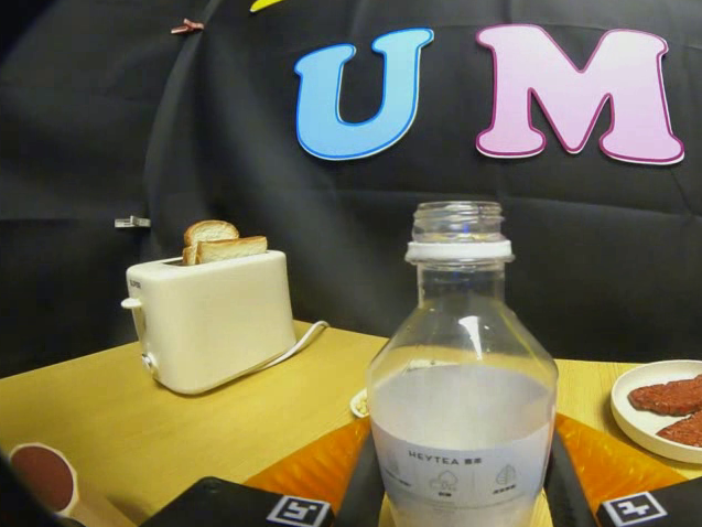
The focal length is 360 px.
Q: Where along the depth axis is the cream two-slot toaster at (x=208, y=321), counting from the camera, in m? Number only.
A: 0.38
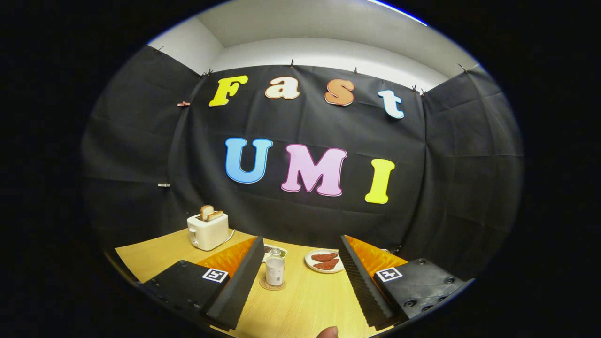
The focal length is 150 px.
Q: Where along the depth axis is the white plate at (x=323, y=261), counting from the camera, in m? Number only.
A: 0.58
